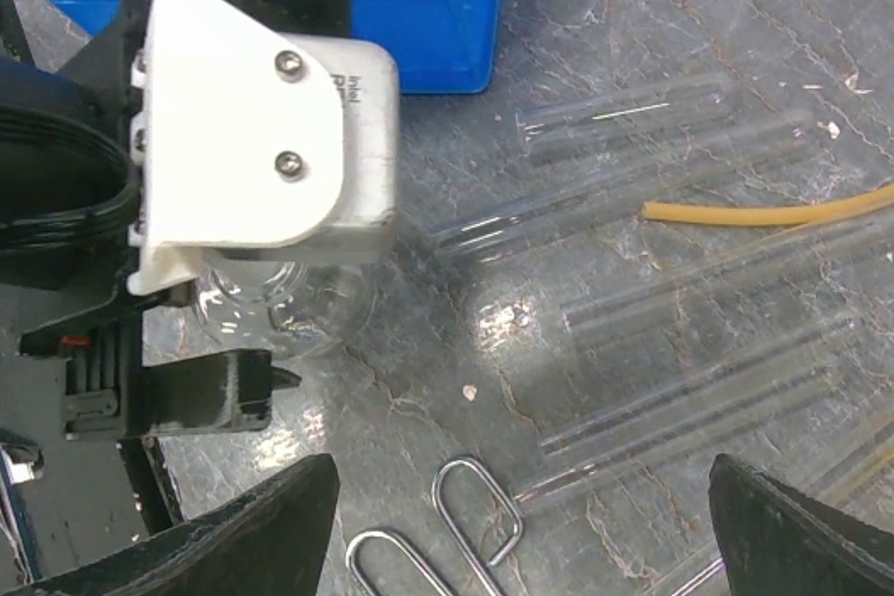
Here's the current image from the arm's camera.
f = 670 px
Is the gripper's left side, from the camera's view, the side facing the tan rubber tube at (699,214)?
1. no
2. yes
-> 1
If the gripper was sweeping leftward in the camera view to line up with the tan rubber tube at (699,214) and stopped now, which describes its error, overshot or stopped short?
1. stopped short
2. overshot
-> 2
